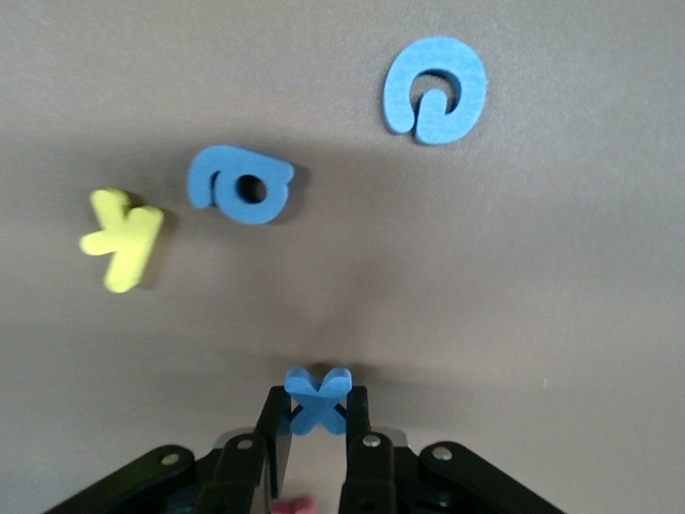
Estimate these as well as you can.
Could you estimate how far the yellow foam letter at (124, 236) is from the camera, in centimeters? 14.4 cm
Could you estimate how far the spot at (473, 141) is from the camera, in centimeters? 13.8 cm
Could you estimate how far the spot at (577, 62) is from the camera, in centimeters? 13.0 cm
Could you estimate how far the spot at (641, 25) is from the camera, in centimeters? 12.6 cm
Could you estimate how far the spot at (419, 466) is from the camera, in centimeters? 11.1 cm
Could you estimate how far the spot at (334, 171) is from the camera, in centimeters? 14.2 cm
